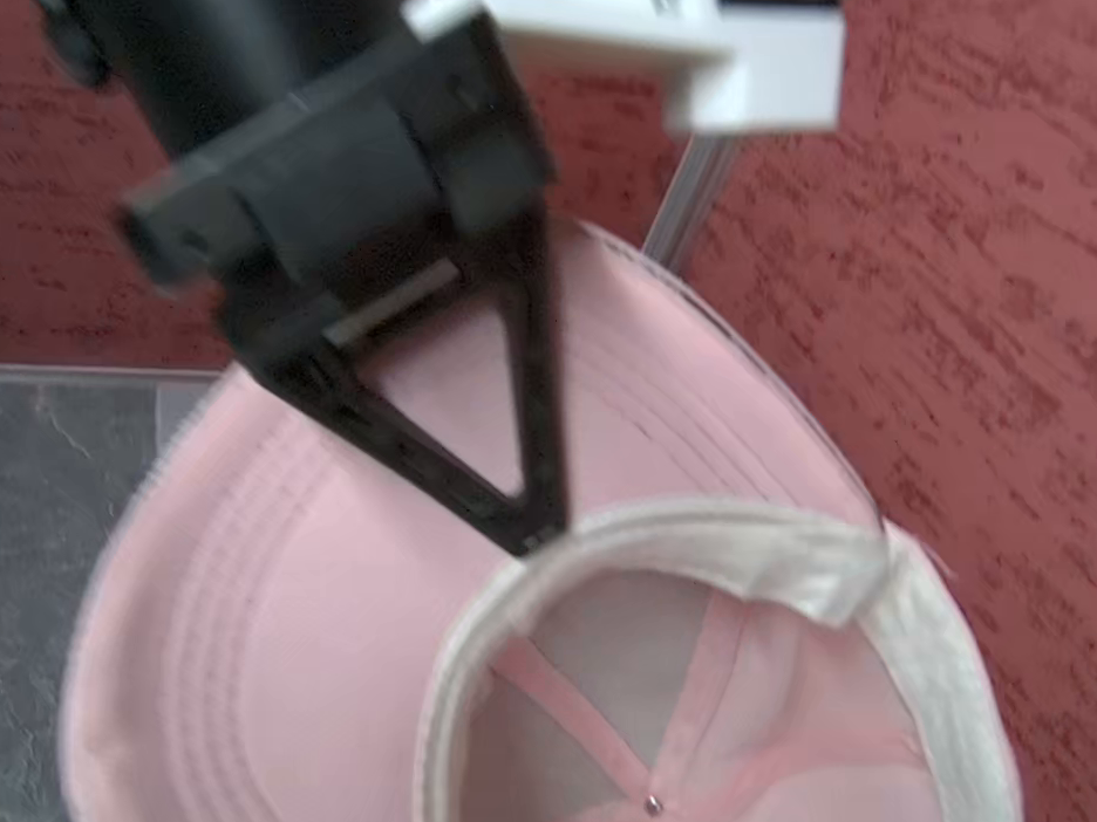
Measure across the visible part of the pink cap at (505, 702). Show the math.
Physical size ≈ 21.9 cm
Edge pixels: (65, 711), (988, 694)
Apparent size = √((988 − 65)² + (711 − 694)²) = 923 px
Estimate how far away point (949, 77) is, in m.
0.565
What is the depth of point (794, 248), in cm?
70.0
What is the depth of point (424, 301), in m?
0.160
